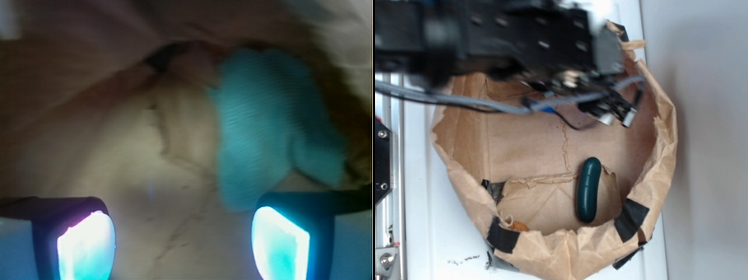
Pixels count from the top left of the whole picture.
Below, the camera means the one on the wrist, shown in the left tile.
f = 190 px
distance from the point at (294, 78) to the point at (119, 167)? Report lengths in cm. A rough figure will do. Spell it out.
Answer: Eleven centimetres
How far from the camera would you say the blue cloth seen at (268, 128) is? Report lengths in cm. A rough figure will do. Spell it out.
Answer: Ten centimetres
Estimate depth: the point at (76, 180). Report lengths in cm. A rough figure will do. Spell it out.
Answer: Thirteen centimetres
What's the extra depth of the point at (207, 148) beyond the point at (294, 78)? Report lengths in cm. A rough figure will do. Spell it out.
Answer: Three centimetres
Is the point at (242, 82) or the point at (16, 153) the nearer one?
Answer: The point at (242, 82)
